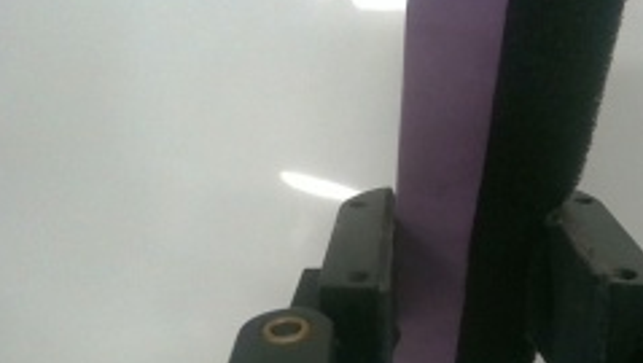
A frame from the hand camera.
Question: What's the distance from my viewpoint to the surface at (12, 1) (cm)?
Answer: 26.7 cm

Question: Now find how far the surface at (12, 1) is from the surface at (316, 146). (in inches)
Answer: 6.0 in

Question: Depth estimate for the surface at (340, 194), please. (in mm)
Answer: 199 mm

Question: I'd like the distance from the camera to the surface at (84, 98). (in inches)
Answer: 9.8 in

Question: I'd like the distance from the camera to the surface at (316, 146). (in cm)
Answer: 20.3 cm

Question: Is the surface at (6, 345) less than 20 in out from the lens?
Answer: Yes

